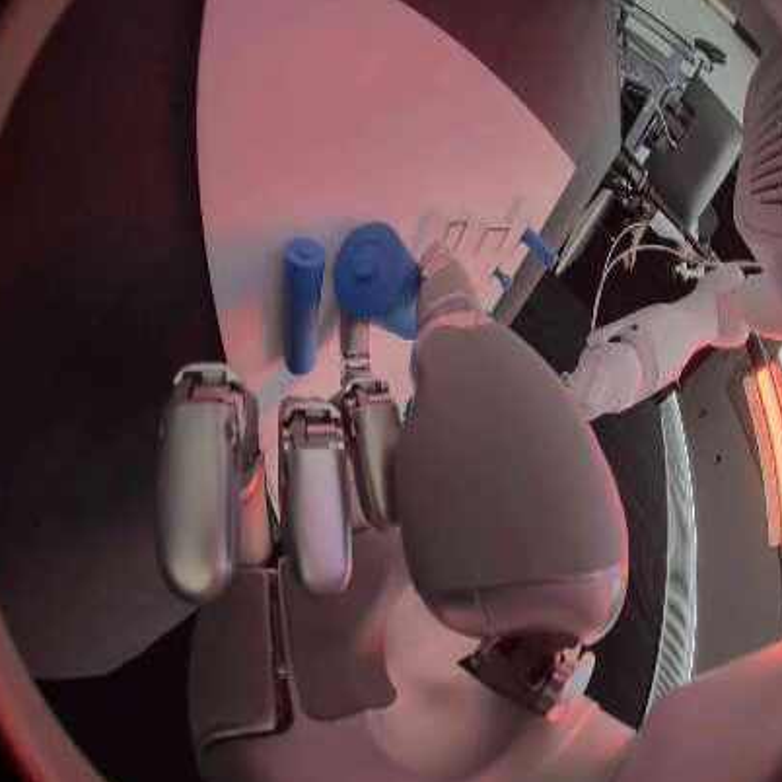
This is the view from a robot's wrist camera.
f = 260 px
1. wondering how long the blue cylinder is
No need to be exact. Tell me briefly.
Measured end to end, the blue cylinder is approximately 2 inches.
